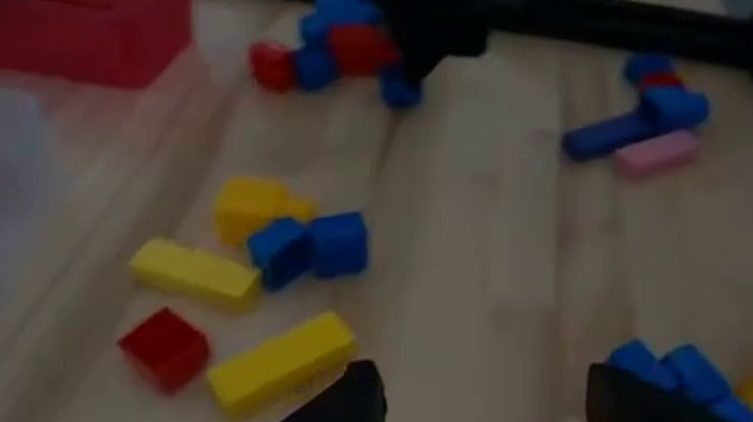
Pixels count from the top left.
**Please say which is farther from the gripper's fingertips: the small blue block @ 277,244 or the yellow block @ 311,350.**
small blue block

**if the gripper shifts left, is it moving away from the smaller blue block @ 703,383?**
Yes

**If the smaller blue block @ 703,383 were slid to the small blue block @ 277,244, which way would it move in the image, down or up?**
up

